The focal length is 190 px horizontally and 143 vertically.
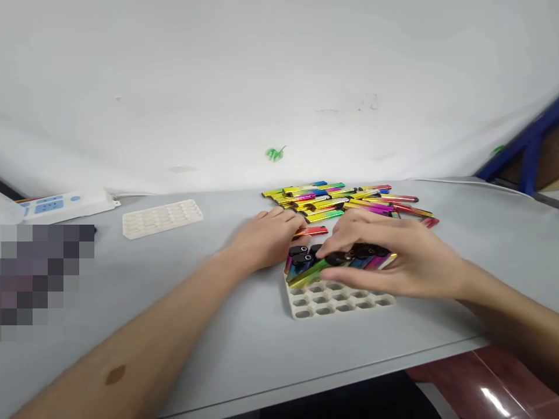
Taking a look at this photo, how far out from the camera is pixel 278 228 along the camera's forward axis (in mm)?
242

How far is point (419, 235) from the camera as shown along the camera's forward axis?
129 mm

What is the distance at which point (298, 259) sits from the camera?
7.17 inches

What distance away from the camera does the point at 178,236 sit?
29.7cm

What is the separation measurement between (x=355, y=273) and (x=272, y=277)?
0.436ft

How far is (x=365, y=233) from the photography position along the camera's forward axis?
0.13m

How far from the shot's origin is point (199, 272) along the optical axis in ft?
0.66

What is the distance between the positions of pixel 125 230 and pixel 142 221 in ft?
0.10

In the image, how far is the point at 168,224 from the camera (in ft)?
1.02

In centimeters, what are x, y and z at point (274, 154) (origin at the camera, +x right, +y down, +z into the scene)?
(-0.9, -15.1, 38.9)

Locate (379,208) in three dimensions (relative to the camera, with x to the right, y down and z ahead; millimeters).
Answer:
(193, -3, 359)

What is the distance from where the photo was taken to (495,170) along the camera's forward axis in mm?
536

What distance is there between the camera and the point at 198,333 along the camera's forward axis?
0.16 meters

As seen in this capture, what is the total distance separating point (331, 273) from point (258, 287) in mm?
130

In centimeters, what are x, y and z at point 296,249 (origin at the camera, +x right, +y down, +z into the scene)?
(1.8, 5.5, 19.1)
